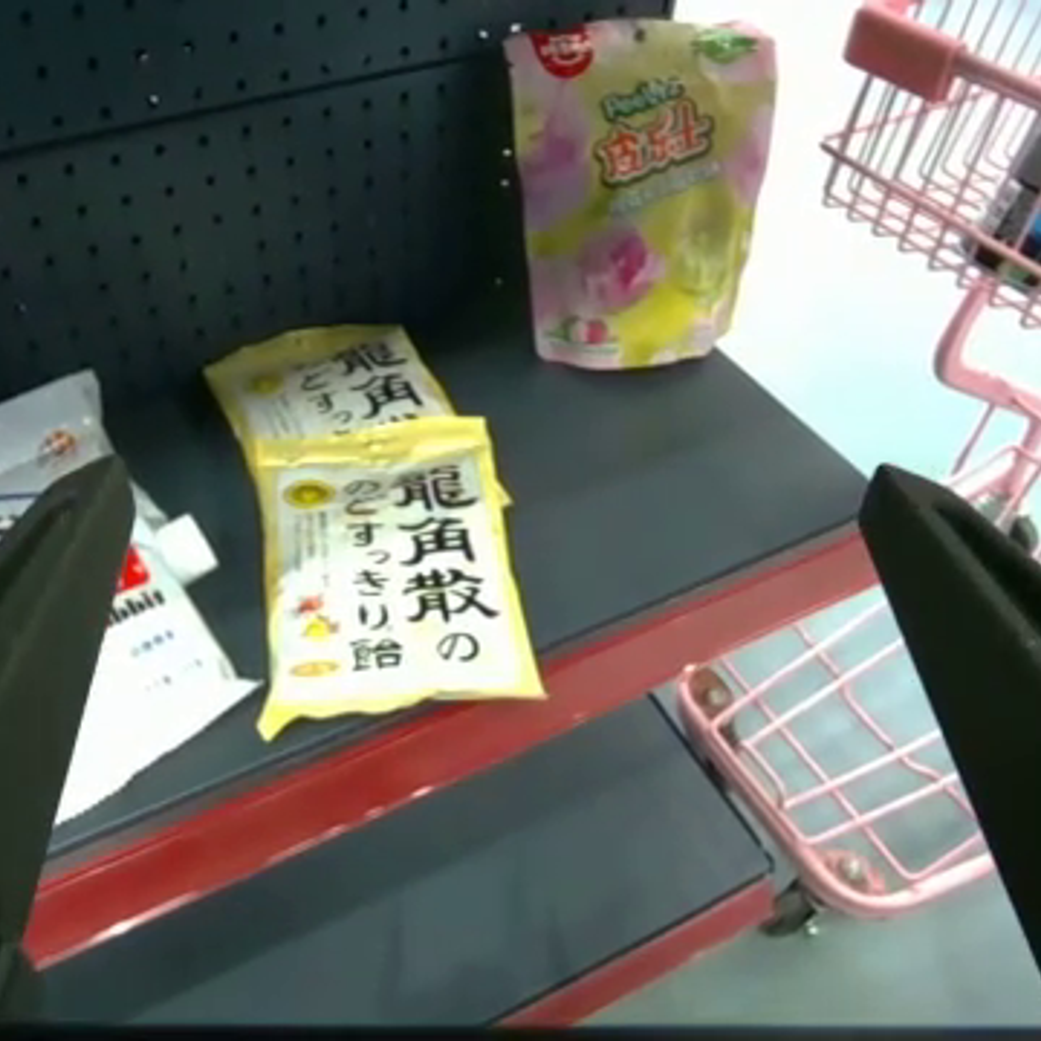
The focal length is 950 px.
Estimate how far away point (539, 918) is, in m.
0.773
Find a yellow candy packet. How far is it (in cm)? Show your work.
Position in the image: (397, 634)
Edges: (266, 589), (506, 553)
Size in pixels = sqrt((506 - 266)^2 + (589 - 553)^2) = 243 px
Actual size: about 12.2 cm
Depth = focal length * actual size / size in pixels = 950 * 12.2 / 243 = 47.7 cm
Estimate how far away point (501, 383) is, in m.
0.610
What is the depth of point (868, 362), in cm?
152.1
